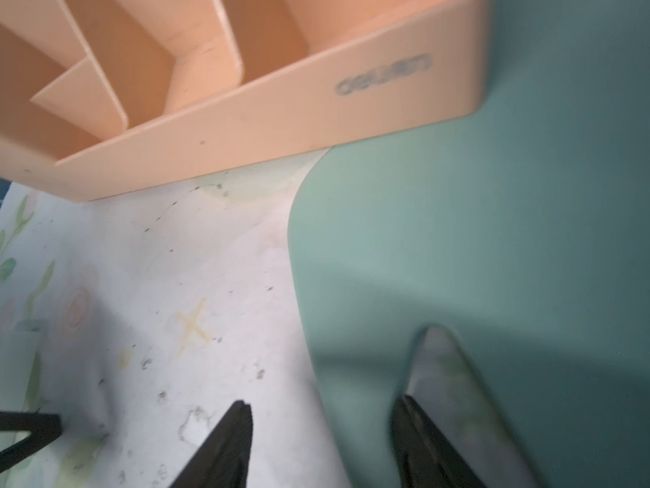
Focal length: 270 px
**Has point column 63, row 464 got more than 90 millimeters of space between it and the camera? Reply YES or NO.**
YES

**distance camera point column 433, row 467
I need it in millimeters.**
65

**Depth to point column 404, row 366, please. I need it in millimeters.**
95

